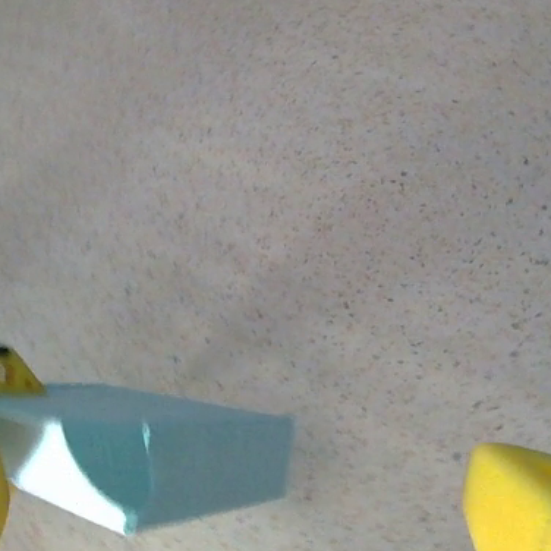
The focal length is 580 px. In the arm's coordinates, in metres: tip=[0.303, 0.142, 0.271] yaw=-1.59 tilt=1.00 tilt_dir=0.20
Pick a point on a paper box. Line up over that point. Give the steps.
Paper box: at (195, 460)
Going straight down, the gripper lands at: (385, 547)
Error right in the image ≈ -0.061 m
Error up in the image ≈ 0.028 m
Image right, in the arm's axes = (cos(yaw), sin(yaw)) = (cos(-1.59), sin(-1.59)) = (-0.019, -1.000)
Image up, in the arm's axes = (-sin(yaw), cos(yaw)) = (1.000, -0.019)
Move = error right * image right + error up * image up = -0.061 * (-0.019, -1.000) + 0.028 * (1.000, -0.019) = (0.029, 0.060) m
Target = tip + move = (0.303, 0.142) + (0.029, 0.060) = (0.332, 0.202) m
Distance to move = sqrt(0.029^2 + 0.060^2) = 0.067 m
Lined up already (within 0.02 m)? 0.067 >= 0.02, so no
